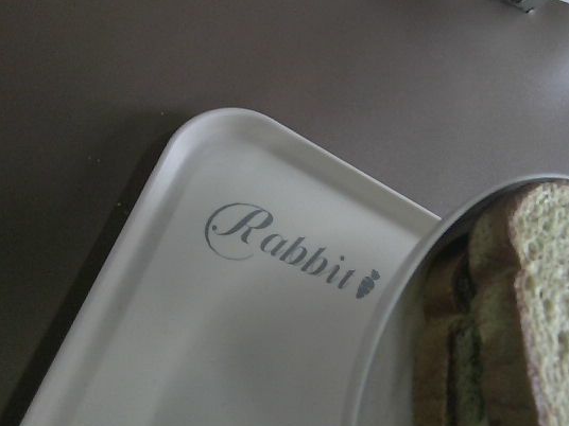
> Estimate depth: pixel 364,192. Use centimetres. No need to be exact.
Somewhere near 24 cm.
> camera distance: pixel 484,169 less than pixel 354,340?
nope
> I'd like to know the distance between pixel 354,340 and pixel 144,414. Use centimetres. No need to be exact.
Close to 10 cm.
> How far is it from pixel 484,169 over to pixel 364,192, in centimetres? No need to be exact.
I'd say 9 cm.
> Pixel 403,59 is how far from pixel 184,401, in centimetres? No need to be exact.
That's roughly 21 cm.
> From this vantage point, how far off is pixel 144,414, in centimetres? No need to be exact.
Somewhere near 19 cm.
